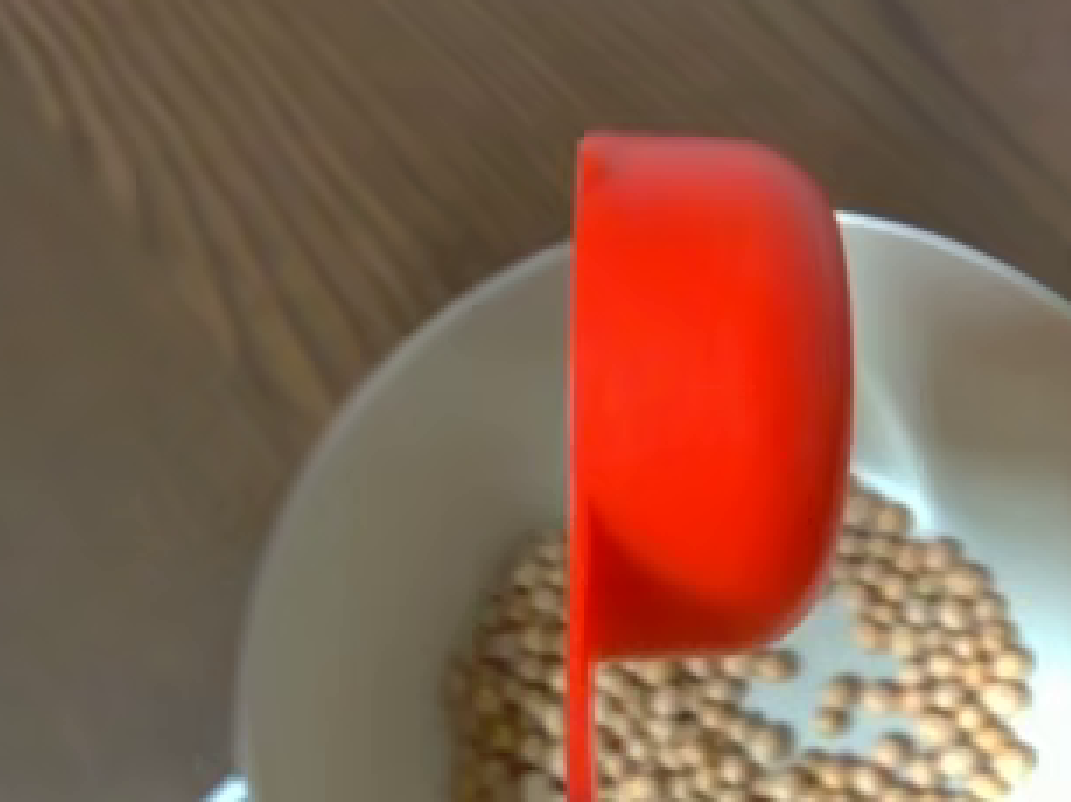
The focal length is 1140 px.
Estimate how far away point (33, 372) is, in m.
0.38
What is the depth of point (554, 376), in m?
0.23
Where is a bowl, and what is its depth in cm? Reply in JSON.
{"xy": [1030, 443], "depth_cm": 20.6}
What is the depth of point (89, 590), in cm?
34.2
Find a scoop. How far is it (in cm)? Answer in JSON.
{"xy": [712, 278], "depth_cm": 10.8}
